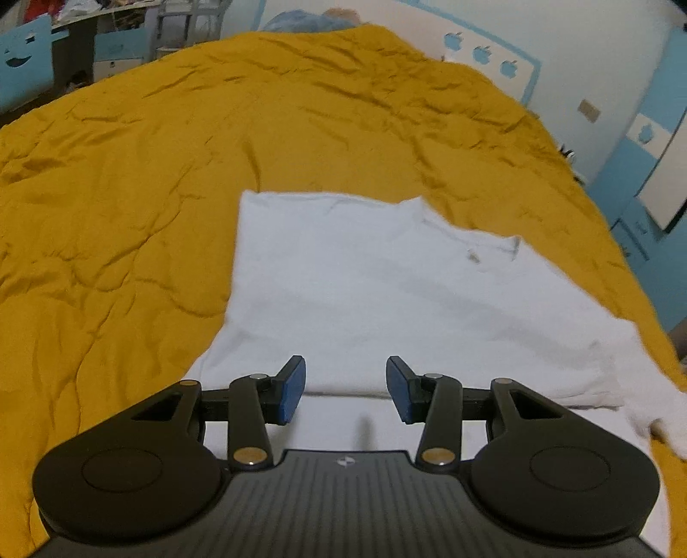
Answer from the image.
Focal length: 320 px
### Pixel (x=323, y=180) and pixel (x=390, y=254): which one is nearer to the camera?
The nearer one is pixel (x=390, y=254).

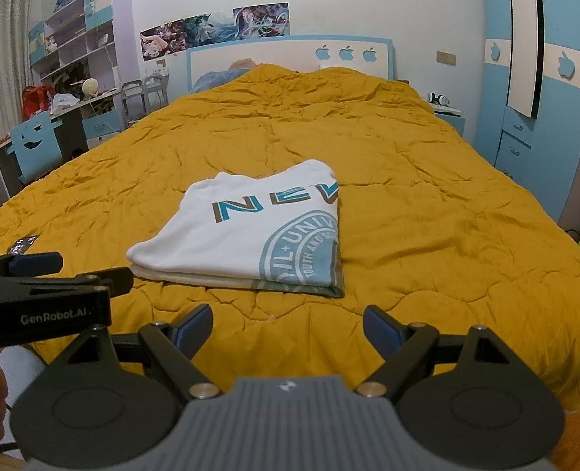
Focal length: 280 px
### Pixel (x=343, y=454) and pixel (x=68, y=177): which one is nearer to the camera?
The nearer one is pixel (x=343, y=454).

